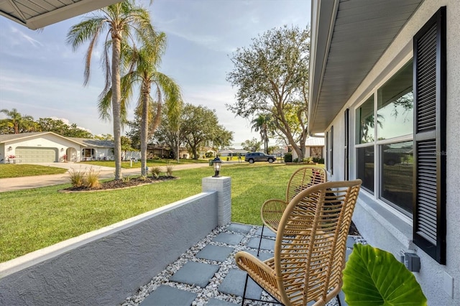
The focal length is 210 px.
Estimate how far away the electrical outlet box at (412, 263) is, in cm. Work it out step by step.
Edge pixels: (412, 252), (412, 272)
True size ≈ 14.6 cm
Size in the image = 272 − 252 = 20 px
Distance from the camera = focal length × true size / size in the image = 210 × 14.6 / 20 = 153.3 cm
